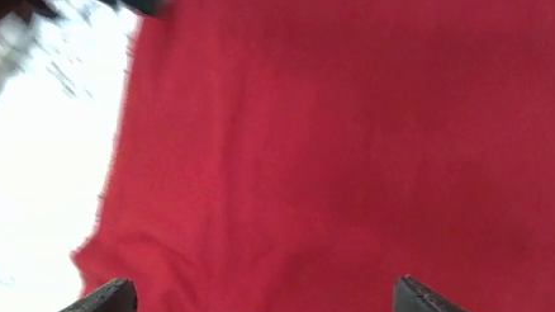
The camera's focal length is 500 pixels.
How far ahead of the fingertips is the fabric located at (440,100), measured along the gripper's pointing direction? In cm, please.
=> 13.7 centimeters.
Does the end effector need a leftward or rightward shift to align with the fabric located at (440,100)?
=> It's right for the fabric located at (440,100).
